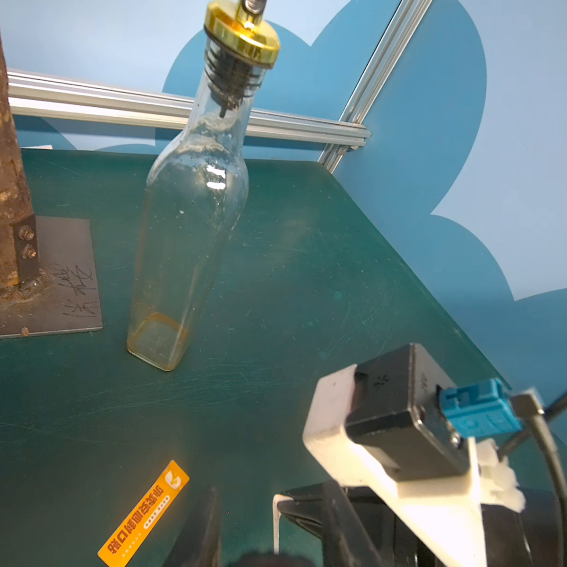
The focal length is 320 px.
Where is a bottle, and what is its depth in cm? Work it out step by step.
Location: (195, 197)
Edge pixels: (153, 164), (246, 196)
Size in the image = √((246 − 153)² + (196 − 164)²) = 98 px
Physical size ≈ 5.4 cm
Depth = focal length × physical size ÷ size in the image = 320 × 5.4 ÷ 98 = 17.6 cm
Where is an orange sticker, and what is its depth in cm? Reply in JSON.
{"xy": [141, 520], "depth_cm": 24.2}
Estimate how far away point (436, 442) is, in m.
0.09
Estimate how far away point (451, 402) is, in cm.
10.0
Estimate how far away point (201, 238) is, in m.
0.20
